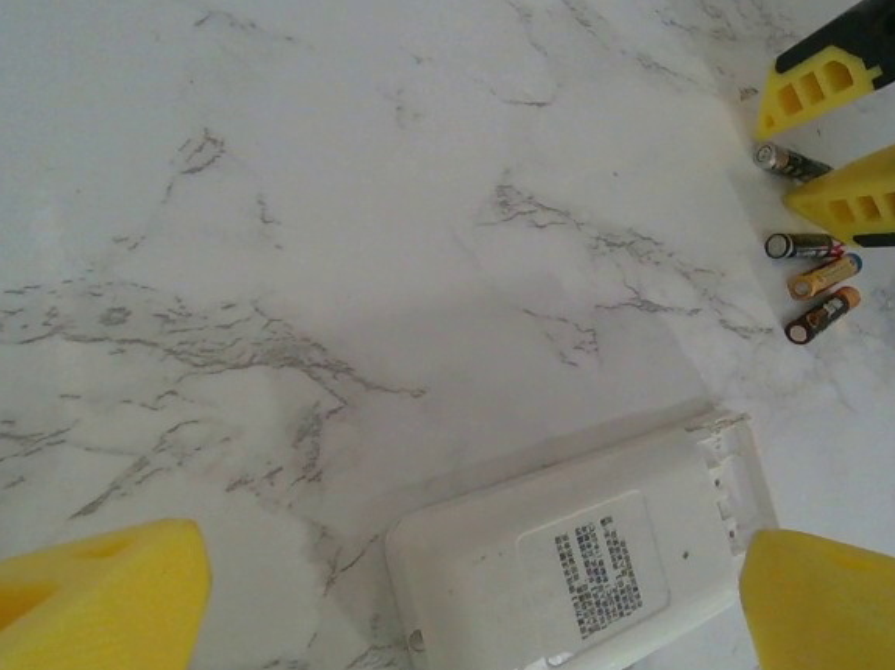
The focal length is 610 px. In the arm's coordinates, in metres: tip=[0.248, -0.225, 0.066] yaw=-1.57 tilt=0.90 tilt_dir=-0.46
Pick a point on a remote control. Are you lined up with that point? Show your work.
Remote control: at (566, 580)
Where the gripper would land if lowered vertically: (358, 545)
Gap right in the image ≈ 0.047 m
Gap up in the image ≈ -0.007 m
Image right, in the arm's axes = (cos(yaw), sin(yaw)) = (cos(-1.57), sin(-1.57)) = (0.001, -1.000)
Image up, in the arm's axes = (-sin(yaw), cos(yaw)) = (1.000, 0.001)
Move = gap right · image right + gap up · image up = 0.047 · (0.001, -1.000) + (-0.007) · (1.000, 0.001) = (-0.007, -0.047) m
Target = tip + move = (0.248, -0.225) + (-0.007, -0.047) = (0.241, -0.272) m
Distance to move = √((-0.007)² + (-0.047)²) = 0.048 m
Lined up (within 0.02 m)? 0.048 ≥ 0.02, so no
